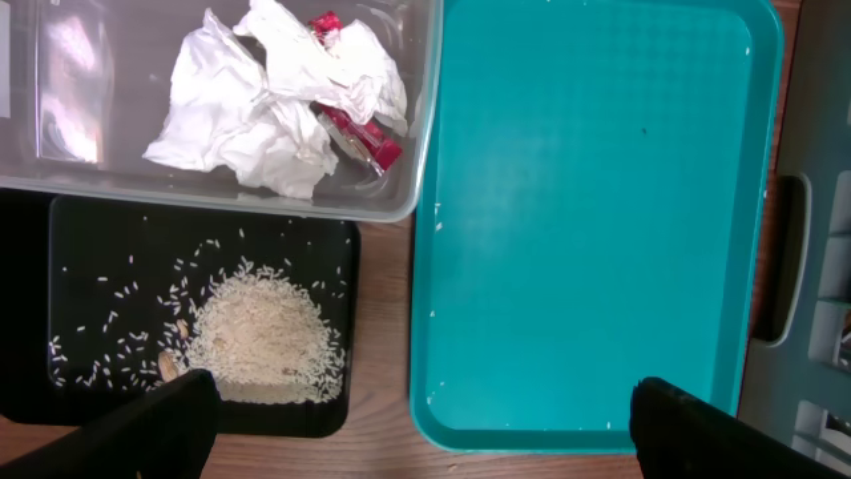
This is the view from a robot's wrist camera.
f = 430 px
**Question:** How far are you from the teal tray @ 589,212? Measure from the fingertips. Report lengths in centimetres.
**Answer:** 32.7 cm.

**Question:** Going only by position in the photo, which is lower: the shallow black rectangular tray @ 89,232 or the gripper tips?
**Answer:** The gripper tips.

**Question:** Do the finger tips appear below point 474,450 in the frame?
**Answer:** No.

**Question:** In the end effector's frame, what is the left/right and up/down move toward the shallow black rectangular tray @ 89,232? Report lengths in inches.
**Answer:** Left: 11.0 in, then down: 3.1 in.

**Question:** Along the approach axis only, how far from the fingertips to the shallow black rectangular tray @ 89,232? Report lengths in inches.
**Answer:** 9.9 in.

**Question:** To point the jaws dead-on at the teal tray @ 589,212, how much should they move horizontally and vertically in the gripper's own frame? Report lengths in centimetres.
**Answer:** Right: 14.4 cm, then down: 7.3 cm.

